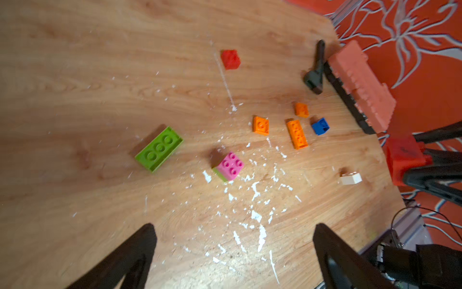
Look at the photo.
Comparing the square orange brick at 261,125 with the white brick at 351,178, the object closer to the gripper's fingertips is the square orange brick.
For the long orange brick at 297,134 and the pink brick at 230,165, the object farther from the fingertips of the gripper is the long orange brick.
Comparing the blue brick at 320,126 with the long lime green brick at 159,149, the object closer to the gripper's fingertips is the long lime green brick.
